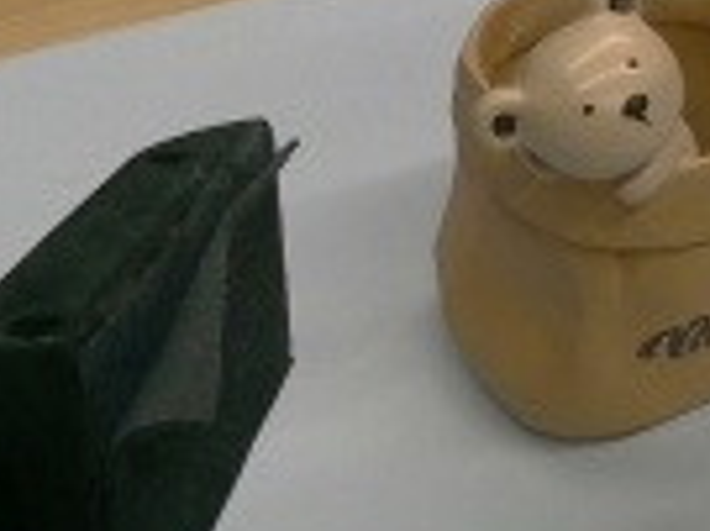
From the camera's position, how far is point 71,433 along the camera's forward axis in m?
0.072

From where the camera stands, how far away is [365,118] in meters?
0.326

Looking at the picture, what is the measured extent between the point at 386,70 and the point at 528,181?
14.6cm

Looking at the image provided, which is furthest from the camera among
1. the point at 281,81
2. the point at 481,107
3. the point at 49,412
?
the point at 281,81

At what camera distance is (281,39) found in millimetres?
354

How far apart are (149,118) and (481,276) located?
0.450ft

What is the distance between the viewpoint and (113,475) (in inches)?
2.93

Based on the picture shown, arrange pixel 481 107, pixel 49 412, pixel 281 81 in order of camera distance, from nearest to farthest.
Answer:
pixel 49 412 → pixel 481 107 → pixel 281 81

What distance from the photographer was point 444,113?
0.324 metres

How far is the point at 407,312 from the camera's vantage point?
0.907ft

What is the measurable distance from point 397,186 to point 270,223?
0.695ft

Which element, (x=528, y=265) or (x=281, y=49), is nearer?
(x=528, y=265)

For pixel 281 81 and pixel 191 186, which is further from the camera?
pixel 281 81

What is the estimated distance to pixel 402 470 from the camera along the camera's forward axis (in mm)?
248

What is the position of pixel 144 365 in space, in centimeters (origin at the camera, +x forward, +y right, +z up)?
(7.8, -1.3, -0.6)

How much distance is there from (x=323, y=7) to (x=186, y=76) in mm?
49

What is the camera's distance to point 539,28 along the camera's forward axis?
23.3 cm

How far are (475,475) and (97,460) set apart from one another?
0.587 feet

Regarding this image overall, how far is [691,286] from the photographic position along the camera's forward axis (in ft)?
0.691

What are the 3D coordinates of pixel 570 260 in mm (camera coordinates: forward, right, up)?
(208, 40, 1)

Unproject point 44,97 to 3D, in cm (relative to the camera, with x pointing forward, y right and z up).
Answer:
(34.4, -8.6, 4.9)

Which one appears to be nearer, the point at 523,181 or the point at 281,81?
the point at 523,181

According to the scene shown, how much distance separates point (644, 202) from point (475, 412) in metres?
0.079
